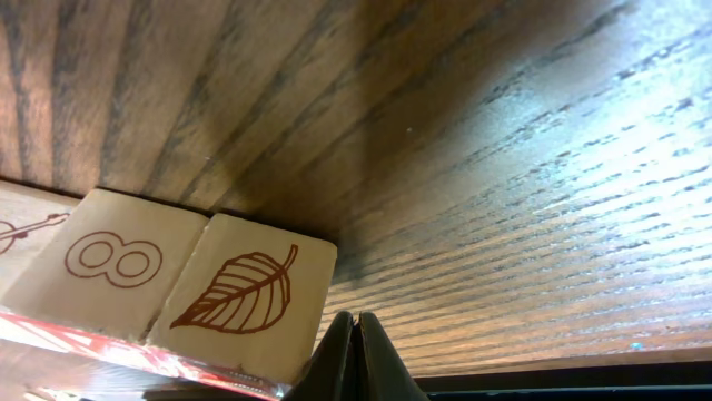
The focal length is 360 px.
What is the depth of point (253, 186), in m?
0.075
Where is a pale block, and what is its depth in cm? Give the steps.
Pixel: (95, 284)
Edge pixels: (55, 235), (166, 296)
Size in the image = √((166 − 55)² + (296 − 235)²) = 127 px
True size ≈ 2.8 cm
Depth = focal length × true size / size in the image = 360 × 2.8 / 127 = 7.9 cm
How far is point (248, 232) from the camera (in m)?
0.083
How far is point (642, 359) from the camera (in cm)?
10.6
